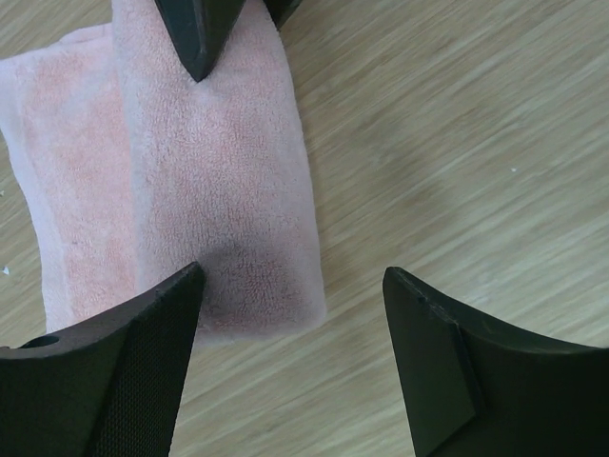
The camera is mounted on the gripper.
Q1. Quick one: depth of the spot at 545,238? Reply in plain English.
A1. Somewhere near 18 cm.

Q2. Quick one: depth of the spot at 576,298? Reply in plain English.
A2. Somewhere near 18 cm.

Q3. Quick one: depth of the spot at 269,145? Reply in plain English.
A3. Somewhere near 15 cm.

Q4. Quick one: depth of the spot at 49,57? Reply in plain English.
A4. Somewhere near 22 cm.

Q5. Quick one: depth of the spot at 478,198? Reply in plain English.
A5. Somewhere near 19 cm.

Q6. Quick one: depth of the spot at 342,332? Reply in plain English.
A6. Somewhere near 21 cm.

